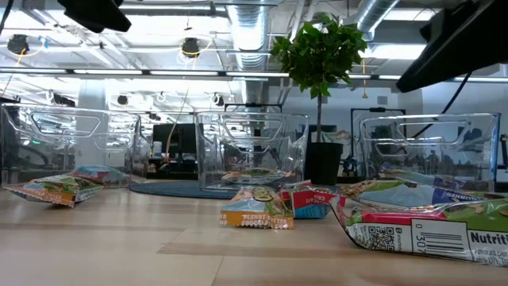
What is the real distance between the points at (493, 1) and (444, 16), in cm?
6.4
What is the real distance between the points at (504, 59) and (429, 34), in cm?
13.0
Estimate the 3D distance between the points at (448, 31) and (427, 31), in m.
0.069
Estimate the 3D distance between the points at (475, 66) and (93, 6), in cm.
33.4
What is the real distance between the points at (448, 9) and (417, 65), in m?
0.052
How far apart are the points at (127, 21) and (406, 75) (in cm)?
26.3
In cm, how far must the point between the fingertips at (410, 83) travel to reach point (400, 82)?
1.6
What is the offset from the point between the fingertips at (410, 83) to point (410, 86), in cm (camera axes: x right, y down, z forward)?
0.9, 0.0, 1.5
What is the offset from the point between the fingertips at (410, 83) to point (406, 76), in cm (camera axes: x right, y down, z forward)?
0.5, -0.9, 1.5
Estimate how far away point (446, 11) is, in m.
0.215
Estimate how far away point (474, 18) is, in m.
0.167
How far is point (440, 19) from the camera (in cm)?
22.4
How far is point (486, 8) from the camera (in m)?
0.162
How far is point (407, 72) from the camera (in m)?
0.216
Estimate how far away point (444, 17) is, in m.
0.218
